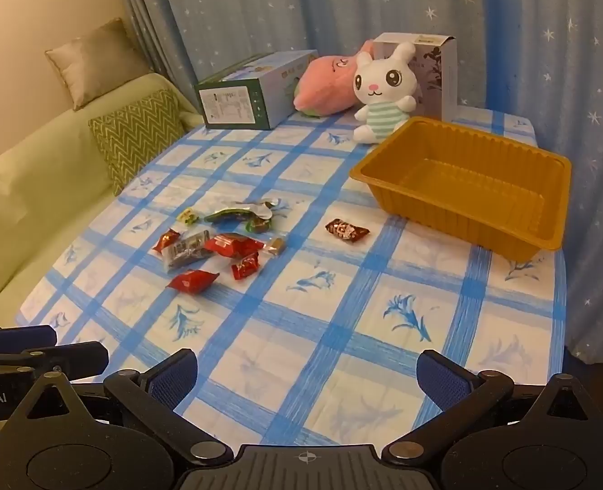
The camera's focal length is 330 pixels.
does the spot at pixel (404, 11) sit further than 40 cm away from the lens
(1) No (2) Yes
(2)
does the spot at pixel (528, 30) sit further than 30 cm away from the lens
(1) No (2) Yes
(2)
does the spot at pixel (173, 70) sit further than 70 cm away from the lens
(1) Yes (2) No
(1)
does the spot at pixel (440, 328) sit further than 75 cm away from the lens
(1) No (2) Yes
(1)
does the spot at pixel (156, 153) sit further than 100 cm away from the lens
(1) No (2) Yes
(2)
does the spot at pixel (301, 172) sit further than 80 cm away from the lens
(1) No (2) Yes
(1)
So how far is the spot at pixel (528, 30) from the spot at pixel (258, 162)?
(1) 66 cm (2) 106 cm (3) 169 cm
(1)
